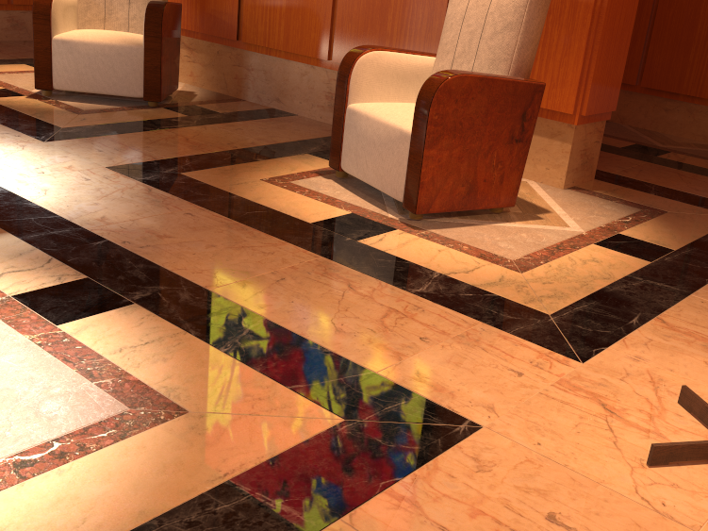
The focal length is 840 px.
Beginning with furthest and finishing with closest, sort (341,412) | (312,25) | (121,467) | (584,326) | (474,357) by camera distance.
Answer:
(312,25) → (584,326) → (474,357) → (341,412) → (121,467)

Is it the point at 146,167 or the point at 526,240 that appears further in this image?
the point at 146,167

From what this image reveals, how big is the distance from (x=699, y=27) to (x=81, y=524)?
5339 mm

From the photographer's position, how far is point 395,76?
12.3 ft

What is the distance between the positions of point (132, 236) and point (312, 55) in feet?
7.94

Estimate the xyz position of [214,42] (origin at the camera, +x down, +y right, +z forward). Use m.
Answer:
(-1.47, -0.92, 5.53)

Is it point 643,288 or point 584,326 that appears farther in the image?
point 643,288

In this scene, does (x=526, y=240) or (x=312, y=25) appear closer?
(x=526, y=240)

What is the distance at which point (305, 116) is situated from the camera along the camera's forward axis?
514 centimetres

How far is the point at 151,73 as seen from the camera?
4.85 meters

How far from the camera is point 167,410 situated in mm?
1865

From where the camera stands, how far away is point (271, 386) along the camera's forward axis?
201cm

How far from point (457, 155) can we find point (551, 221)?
56 centimetres

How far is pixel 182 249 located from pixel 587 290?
1376 mm

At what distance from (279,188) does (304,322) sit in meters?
1.36

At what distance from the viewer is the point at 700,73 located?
561 centimetres

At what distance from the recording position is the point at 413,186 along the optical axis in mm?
3297

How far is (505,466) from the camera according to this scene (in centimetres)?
179

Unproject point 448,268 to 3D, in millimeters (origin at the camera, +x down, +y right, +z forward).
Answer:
(10, 327, 2892)

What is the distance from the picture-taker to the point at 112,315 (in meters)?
2.29

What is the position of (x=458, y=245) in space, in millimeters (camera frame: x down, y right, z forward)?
(-74, 393, 3131)

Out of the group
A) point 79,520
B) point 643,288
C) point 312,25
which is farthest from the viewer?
point 312,25

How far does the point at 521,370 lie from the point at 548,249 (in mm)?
1073
